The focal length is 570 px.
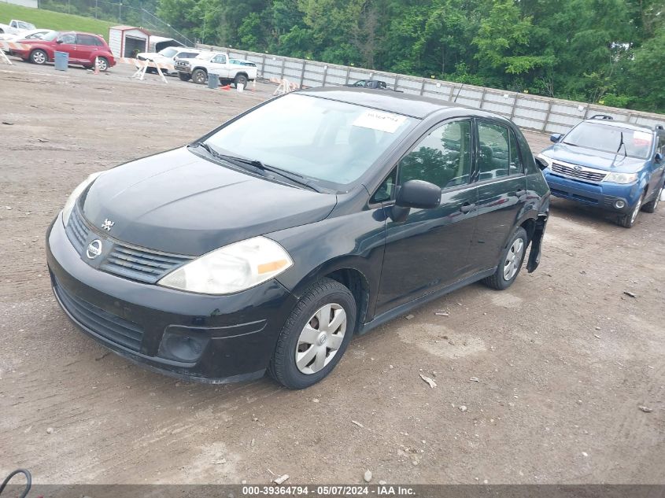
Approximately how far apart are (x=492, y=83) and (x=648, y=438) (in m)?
51.7

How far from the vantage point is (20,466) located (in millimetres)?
2689

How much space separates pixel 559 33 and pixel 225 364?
5377 centimetres

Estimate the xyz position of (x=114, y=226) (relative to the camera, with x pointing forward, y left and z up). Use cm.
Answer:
(322, 123, 13)

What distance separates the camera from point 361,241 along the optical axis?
3613 mm

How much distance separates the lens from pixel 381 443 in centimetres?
328

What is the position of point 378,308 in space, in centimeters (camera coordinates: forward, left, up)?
(403, -32, -42)

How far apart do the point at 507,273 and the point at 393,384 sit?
263cm

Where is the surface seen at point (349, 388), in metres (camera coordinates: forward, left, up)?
(3.77, -0.11, -0.92)

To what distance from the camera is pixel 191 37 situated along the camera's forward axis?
7994 centimetres

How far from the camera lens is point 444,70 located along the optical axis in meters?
56.3

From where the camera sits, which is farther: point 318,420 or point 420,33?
point 420,33

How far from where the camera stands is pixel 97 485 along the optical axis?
8.77 feet

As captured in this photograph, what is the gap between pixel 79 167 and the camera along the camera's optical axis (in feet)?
27.5

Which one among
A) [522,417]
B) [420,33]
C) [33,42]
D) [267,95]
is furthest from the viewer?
[420,33]

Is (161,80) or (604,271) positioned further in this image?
(161,80)

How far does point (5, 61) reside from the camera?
74.3 feet

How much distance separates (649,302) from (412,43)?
5620 centimetres

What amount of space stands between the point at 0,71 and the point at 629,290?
19605 mm

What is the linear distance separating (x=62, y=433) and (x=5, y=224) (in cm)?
343

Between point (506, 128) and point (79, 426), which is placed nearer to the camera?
point (79, 426)

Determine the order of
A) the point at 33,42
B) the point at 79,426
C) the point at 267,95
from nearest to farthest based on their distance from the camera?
the point at 79,426
the point at 33,42
the point at 267,95

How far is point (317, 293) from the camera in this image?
3.37 m
